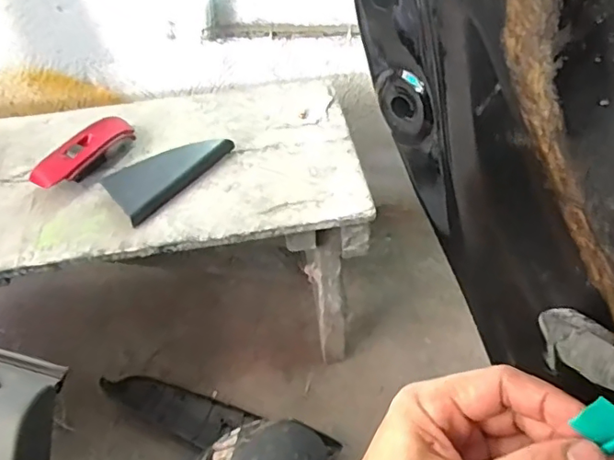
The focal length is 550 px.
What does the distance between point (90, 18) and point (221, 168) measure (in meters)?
0.367

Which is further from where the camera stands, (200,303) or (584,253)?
(200,303)

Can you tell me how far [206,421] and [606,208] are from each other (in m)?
0.855

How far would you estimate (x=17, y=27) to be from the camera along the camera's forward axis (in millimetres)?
901

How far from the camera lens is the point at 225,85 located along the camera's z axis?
0.960 meters

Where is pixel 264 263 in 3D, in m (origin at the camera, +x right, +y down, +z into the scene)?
(-0.078, 0.061, 1.003)

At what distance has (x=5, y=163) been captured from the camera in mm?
813

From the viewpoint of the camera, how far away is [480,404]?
0.825 feet

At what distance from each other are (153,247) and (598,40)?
59.7cm

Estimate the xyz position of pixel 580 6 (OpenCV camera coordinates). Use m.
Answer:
(0.090, -0.073, 0.180)

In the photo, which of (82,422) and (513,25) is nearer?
(513,25)

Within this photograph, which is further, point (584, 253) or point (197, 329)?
point (197, 329)

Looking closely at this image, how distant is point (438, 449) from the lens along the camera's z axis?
0.245m

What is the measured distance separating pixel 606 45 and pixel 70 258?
644 millimetres

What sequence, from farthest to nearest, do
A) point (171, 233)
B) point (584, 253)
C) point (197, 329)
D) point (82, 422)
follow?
point (197, 329) → point (82, 422) → point (171, 233) → point (584, 253)

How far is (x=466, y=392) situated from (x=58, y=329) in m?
0.995

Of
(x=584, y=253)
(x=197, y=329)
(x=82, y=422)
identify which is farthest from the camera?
(x=197, y=329)

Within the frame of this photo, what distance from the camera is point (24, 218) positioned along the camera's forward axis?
28.96 inches

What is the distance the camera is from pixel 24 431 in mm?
544

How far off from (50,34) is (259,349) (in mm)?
653

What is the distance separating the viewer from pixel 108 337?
1057 mm

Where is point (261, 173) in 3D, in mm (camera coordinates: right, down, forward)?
(-64, -80, 772)

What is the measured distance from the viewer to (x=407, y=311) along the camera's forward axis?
3.627 ft
